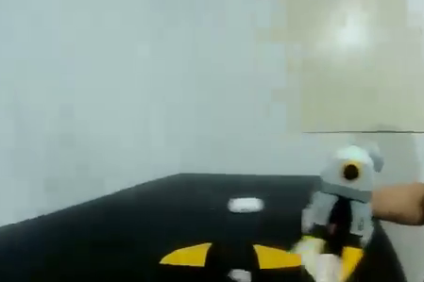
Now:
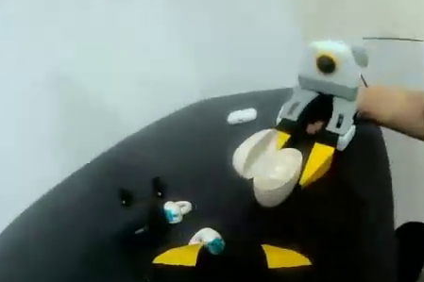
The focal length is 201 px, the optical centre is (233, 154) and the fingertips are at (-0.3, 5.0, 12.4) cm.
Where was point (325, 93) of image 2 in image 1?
[345, 197]
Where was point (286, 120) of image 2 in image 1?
[316, 224]
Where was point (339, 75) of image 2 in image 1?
[360, 181]
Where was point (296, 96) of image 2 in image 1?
[318, 200]
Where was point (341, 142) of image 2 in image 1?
[362, 243]
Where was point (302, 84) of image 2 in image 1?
[325, 189]
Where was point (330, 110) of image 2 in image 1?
[350, 213]
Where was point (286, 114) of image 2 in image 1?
[313, 218]
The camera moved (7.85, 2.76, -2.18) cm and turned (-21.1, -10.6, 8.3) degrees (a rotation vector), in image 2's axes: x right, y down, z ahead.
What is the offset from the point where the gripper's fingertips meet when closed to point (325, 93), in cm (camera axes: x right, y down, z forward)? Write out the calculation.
Match in image 1: (345, 197)
Lens distortion: too large to triangulate
Estimated depth ≈ 22.5 cm
Right of the camera ≈ 11.6 cm
Down from the camera ≈ -7.6 cm
From the fingertips = (right, down, depth) - fingertips = (11.6, -7.6, 22.5) - (-0.3, 5.0, 12.4) = (11.9, -12.6, 10.1) cm
If I closed now, would that point be between the fingertips? no
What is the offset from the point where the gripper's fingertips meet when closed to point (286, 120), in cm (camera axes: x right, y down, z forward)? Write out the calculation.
Match in image 1: (316, 224)
Lens distortion: too large to triangulate
Estimated depth ≈ 21.9 cm
Right of the camera ≈ 6.0 cm
Down from the camera ≈ -3.9 cm
From the fingertips = (right, down, depth) - fingertips = (6.0, -3.9, 21.9) - (-0.3, 5.0, 12.4) = (6.3, -8.9, 9.5) cm
If I closed now, would that point be between the fingertips? no
